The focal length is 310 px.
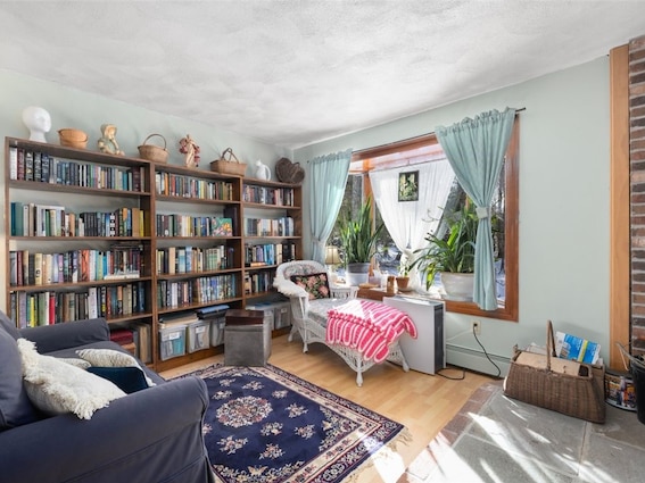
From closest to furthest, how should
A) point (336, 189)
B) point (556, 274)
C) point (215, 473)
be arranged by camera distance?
1. point (215, 473)
2. point (556, 274)
3. point (336, 189)

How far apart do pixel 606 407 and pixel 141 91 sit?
4.05 meters

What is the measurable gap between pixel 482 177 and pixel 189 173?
2746 mm

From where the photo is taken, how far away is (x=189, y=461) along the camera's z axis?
1.13 meters

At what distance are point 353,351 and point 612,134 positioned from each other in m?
2.41

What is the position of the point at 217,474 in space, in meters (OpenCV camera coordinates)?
(-0.53, 1.18, 1.53)

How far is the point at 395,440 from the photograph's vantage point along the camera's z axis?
1.83 m

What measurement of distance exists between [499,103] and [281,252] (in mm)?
2707

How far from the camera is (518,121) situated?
8.43 feet

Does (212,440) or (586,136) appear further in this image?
(586,136)

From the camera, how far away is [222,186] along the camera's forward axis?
3.36 m

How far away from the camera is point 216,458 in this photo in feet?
5.39

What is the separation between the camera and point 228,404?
218 cm

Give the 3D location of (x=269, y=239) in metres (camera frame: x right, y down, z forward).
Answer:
(-0.72, -0.03, 4.02)

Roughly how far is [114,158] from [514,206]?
3.35m

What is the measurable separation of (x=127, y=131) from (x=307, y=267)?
2305 millimetres

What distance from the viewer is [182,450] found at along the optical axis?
1113 mm

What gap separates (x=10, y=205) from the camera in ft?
6.93

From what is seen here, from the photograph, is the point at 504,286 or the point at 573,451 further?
the point at 504,286

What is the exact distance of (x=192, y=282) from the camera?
312 cm

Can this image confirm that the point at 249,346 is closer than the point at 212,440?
No

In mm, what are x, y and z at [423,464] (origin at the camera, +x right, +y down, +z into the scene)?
(489, 1088, 1522)

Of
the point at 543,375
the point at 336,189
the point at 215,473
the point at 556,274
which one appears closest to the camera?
the point at 215,473
